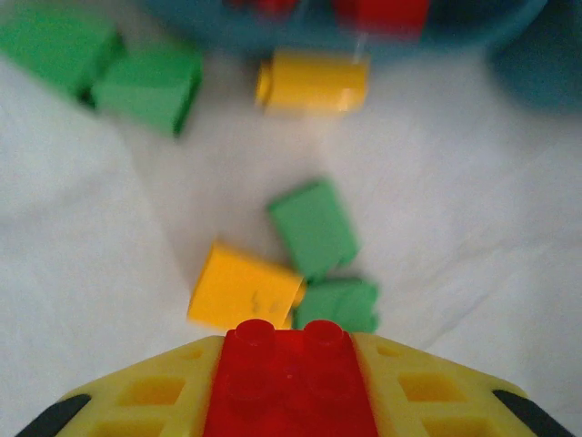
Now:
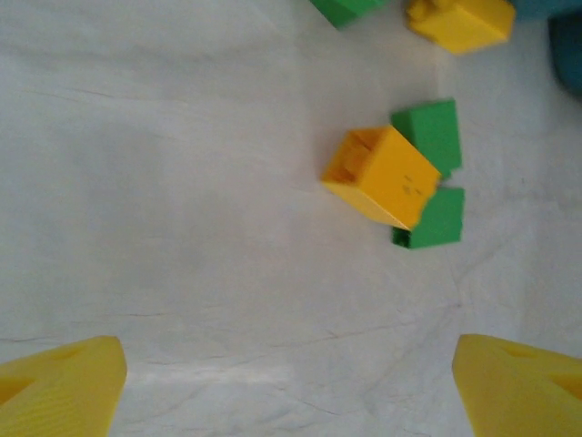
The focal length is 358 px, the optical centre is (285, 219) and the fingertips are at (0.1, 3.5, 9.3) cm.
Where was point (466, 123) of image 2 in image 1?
[377, 188]
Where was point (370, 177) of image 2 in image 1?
[200, 306]
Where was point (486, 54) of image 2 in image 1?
[388, 102]
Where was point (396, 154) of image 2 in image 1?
[228, 276]
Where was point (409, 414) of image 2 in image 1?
out of view
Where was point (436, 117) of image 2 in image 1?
[309, 205]
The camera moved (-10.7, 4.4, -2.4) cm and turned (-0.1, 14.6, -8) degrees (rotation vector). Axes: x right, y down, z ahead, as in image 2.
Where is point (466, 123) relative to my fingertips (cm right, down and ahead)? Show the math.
Same point in image 1: (377, 188)
Lens distortion: small
With the camera's turn undone = (377, 188) rotated by (0.1, -14.6, 8) degrees = (287, 195)
Disparity in x = 287 - 466 = -179 px
Pixels from centre = 287 - 285 = 2 px
Depth = (focal length × move right - pixels from centre × move ahead) / disparity = (358 × (-10.7) - 2 × (-2.4)) / (-179) = (-3830.6 - (-4.8)) / (-179) = -3825.8 / (-179) = 21.4 cm
Right of the camera = (x - centre x) × depth / focal length = (466 - 285) × 21.4 / 358 = 10.8 cm
Down from the camera = (y - centre y) × depth / focal length = (123 - 219) × 21.4 / 358 = -5.7 cm
From the fingertips = (right, down, depth) - fingertips = (10.8, -5.7, 21.4) - (0.1, 3.5, 9.3) = (10.7, -9.2, 12.1) cm
Would the fingertips close on that exact spot? no
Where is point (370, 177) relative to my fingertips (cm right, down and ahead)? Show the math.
Same point in image 1: (200, 306)
Lens distortion: small
With the camera's turn undone = (200, 306) rotated by (0.1, -14.6, 8) degrees = (82, 294)
Disparity in x = 82 - 370 = -288 px
Pixels from centre = 82 - 285 = -203 px
Depth = (focal length × move right - pixels from centre × move ahead) / disparity = (358 × (-10.7) - (-203) × (-2.4)) / (-288) = (-3830.6 - 487.2) / (-288) = -4317.8 / (-288) = 15.0 cm
Right of the camera = (x - centre x) × depth / focal length = (370 - 285) × 15.0 / 358 = 3.6 cm
Down from the camera = (y - centre y) × depth / focal length = (177 - 219) × 15.0 / 358 = -1.8 cm
From the fingertips = (right, down, depth) - fingertips = (3.6, -1.8, 15.0) - (0.1, 3.5, 9.3) = (3.5, -5.3, 5.7) cm
Would the fingertips close on that exact spot? no
